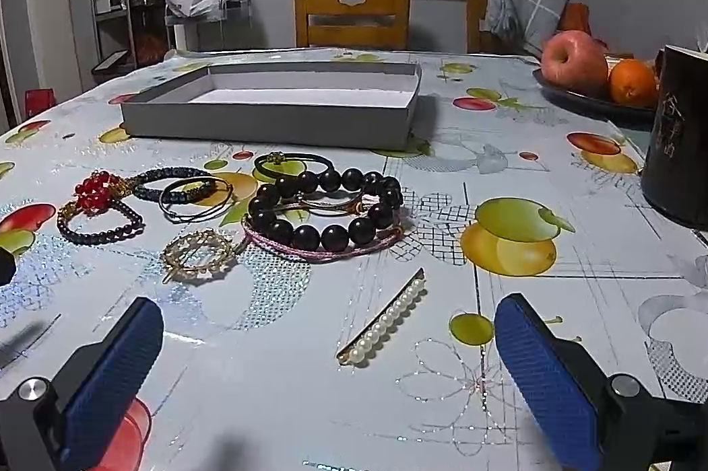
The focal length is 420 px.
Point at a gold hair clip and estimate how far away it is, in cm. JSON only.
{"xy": [198, 255], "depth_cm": 22.0}
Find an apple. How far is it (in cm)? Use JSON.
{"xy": [575, 58], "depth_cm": 41.8}
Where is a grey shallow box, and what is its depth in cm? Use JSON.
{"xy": [275, 112], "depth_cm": 34.9}
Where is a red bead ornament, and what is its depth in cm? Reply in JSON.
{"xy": [93, 187], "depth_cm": 28.4}
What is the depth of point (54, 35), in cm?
209.6
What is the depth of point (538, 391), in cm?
8.1
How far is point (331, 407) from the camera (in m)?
0.132
